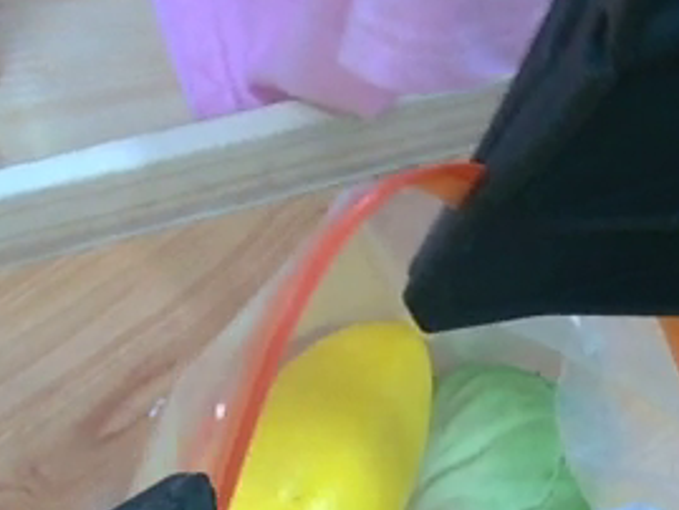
1. What distance is the surface at x=566, y=89 from the camera at? A rough figure will do. Reply in plain English.
It's roughly 16 centimeters from the lens.
2. So how far away from us is the surface at x=410, y=387 in this picture? A rough figure will do. Reply in plain English.
Looks like 30 centimeters.
3. depth of the surface at x=87, y=49
A rough figure will do. Reply in plain English.
It's about 51 centimeters away.
4. Please report the distance between the lens and the surface at x=453, y=374. A rough figure will do. Reply in plain English.
The depth is 35 centimeters.
5. Distance from camera: which is greater, the surface at x=64, y=97 or the surface at x=485, y=286? Reply in plain English.
The surface at x=64, y=97 is the more distant one.
6. How far from the camera would you say the surface at x=76, y=506 is? A rough figure will do. Reply in plain English.
Somewhere near 40 centimeters.
7. Could you work out the distance between the surface at x=566, y=89 and the surface at x=485, y=286? A rough figure will do. Reply in plain English.
Estimated: 5 centimeters.
